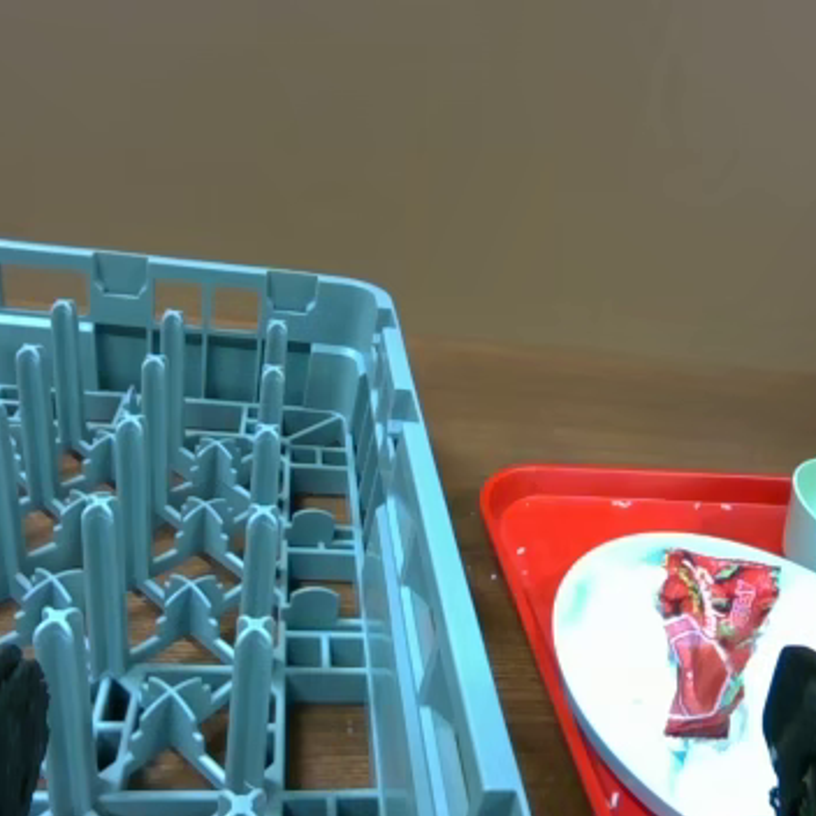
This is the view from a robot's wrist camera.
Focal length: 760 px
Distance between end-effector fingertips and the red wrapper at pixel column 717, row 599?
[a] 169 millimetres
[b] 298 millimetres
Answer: [b]
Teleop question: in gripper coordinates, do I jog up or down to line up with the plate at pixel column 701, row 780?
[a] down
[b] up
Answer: [a]
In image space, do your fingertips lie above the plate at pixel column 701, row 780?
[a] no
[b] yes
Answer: [b]
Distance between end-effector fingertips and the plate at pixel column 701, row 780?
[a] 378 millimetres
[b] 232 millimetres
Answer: [b]
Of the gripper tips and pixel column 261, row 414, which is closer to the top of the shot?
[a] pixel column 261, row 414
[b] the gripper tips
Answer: [a]
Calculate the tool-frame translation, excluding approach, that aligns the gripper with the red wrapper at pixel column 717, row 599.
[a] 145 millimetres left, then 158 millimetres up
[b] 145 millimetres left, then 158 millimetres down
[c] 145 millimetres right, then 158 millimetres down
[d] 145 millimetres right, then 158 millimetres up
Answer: [c]
